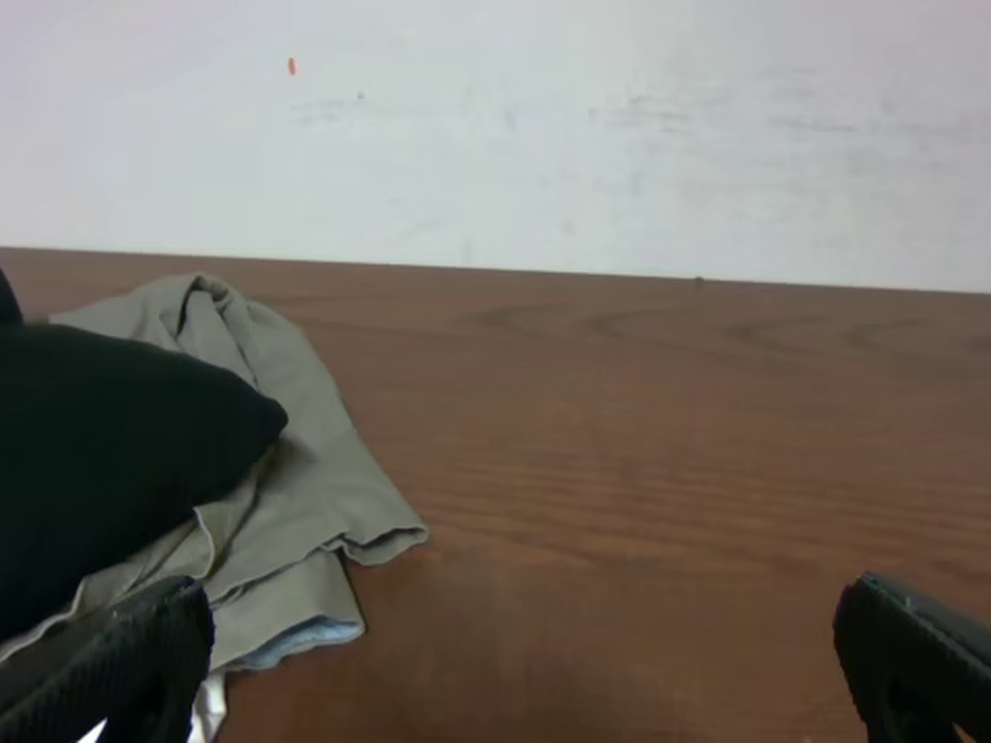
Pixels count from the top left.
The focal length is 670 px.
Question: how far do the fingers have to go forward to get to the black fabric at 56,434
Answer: 5.3 inches

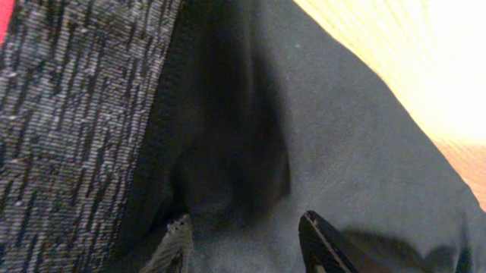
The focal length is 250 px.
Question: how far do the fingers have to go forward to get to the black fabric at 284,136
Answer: 1.7 inches

